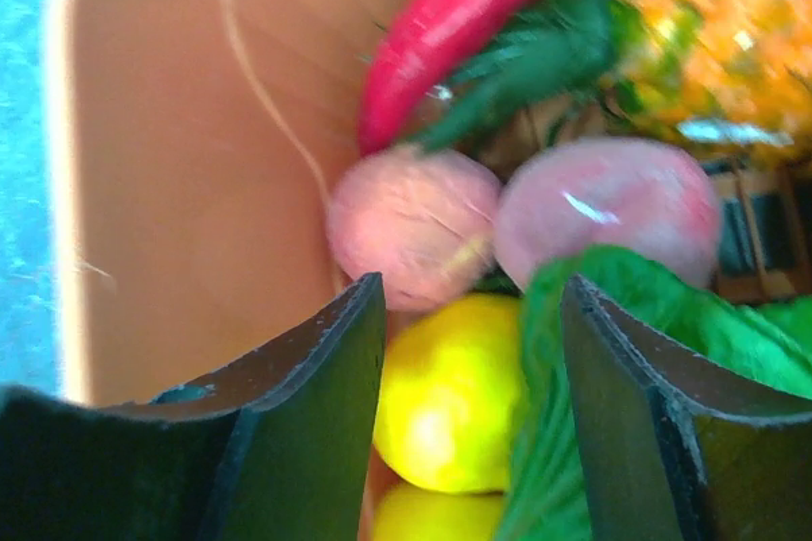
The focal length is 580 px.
### Which half of the picture (left or right) would you mask so that the pineapple stays visible?
1) left
2) right
1)

### Pulling the pineapple to centre it in the picture: is the leading edge its right or left side?
1) left
2) right
1)

